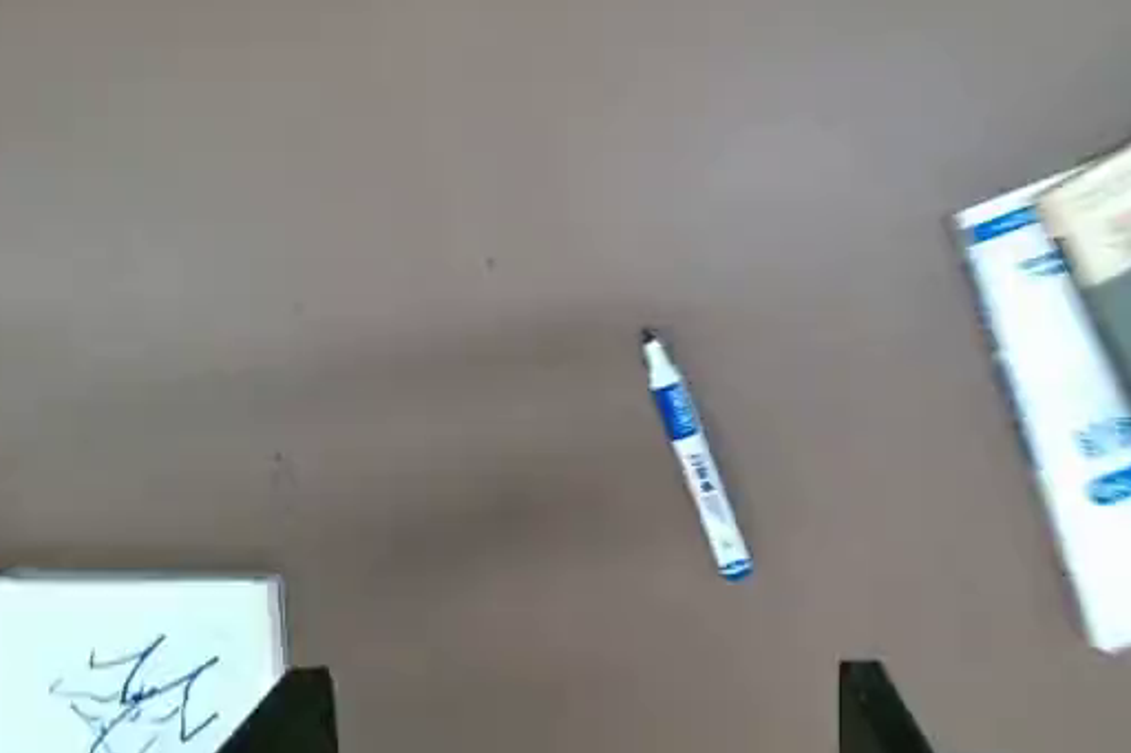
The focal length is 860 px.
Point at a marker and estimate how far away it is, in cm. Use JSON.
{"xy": [666, 380], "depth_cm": 42.6}
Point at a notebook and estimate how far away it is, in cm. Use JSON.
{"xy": [80, 685], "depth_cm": 46.5}
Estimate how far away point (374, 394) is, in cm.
44.6
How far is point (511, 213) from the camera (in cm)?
43.0
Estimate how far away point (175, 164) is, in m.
0.436
